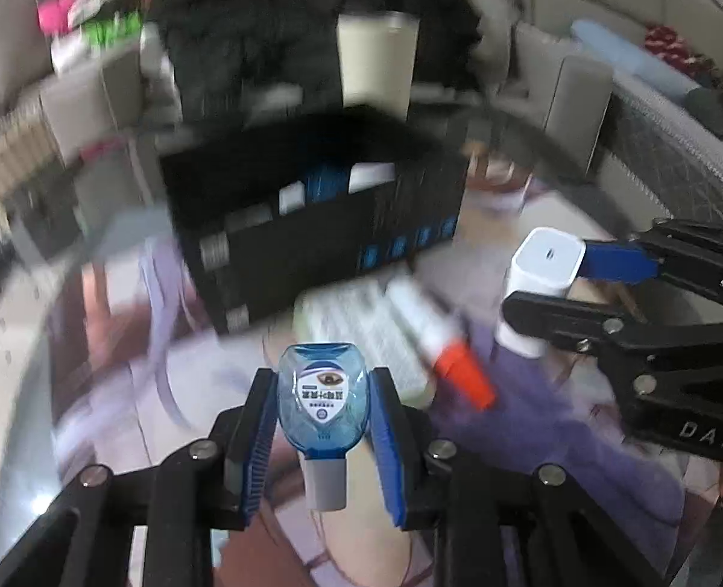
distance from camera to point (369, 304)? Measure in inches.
It's roughly 7.9 inches from the lens.
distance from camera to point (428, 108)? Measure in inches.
It's roughly 18.7 inches from the lens.
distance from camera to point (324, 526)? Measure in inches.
It's roughly 5.5 inches from the lens.
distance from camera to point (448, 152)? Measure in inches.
It's roughly 8.4 inches from the lens.
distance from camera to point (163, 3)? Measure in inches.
It's roughly 26.4 inches from the lens.
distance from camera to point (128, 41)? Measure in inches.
It's roughly 26.9 inches from the lens.
